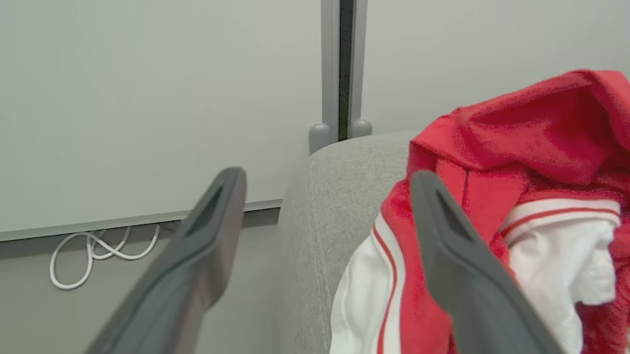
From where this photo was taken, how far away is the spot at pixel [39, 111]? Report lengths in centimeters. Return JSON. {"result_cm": 67.8}
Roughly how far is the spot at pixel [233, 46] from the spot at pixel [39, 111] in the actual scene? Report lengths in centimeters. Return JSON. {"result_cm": 32.9}
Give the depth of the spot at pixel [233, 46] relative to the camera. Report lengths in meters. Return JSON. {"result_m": 0.673}
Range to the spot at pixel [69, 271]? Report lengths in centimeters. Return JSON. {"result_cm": 80.9}
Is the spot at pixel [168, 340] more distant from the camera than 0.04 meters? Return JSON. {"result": true}
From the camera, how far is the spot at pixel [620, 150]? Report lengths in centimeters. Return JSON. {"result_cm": 21.3}
